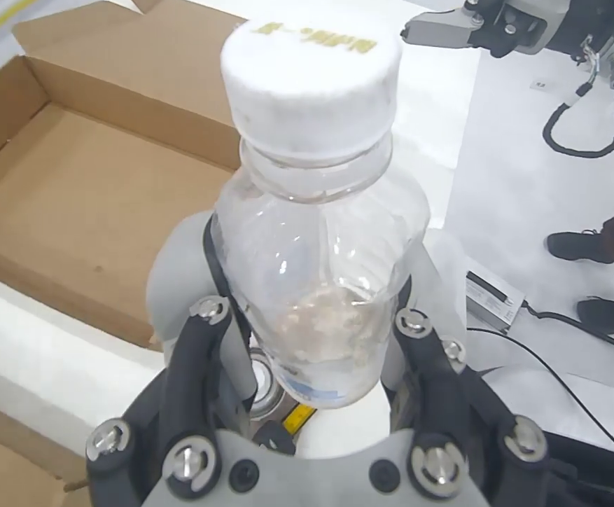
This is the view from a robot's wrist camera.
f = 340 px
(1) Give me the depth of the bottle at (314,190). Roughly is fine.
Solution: 8 centimeters
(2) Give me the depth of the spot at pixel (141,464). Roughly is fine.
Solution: 7 centimeters
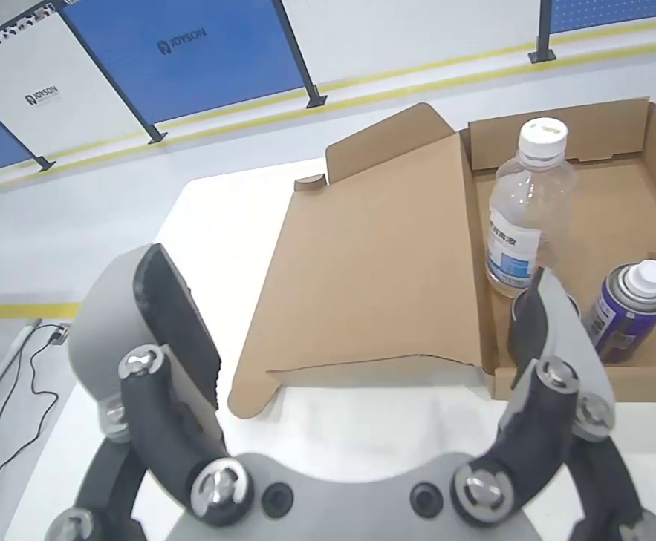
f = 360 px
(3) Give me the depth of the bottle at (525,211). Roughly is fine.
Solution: 25 centimeters
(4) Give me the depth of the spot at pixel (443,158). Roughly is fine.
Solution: 42 centimeters
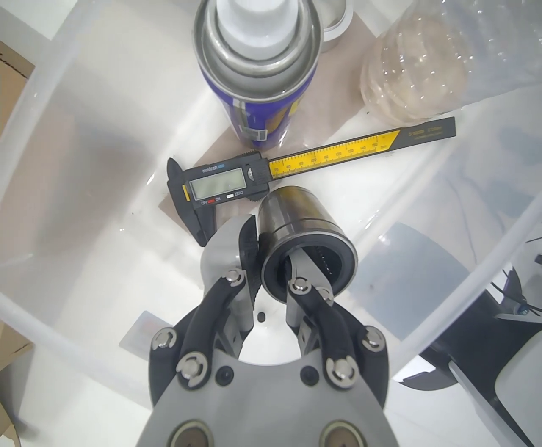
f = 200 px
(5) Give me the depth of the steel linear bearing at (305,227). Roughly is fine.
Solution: 11 centimeters
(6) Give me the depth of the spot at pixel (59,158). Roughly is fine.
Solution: 16 centimeters
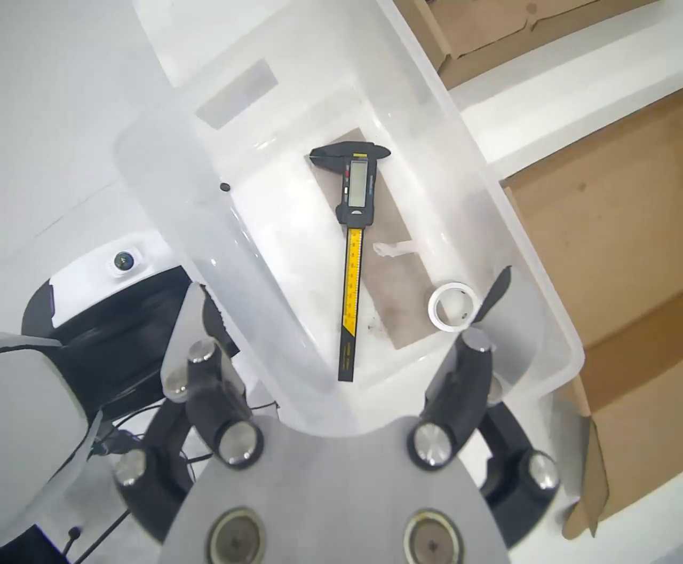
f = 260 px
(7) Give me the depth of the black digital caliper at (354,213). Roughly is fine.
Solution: 23 centimeters
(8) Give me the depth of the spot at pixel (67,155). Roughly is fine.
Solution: 94 centimeters
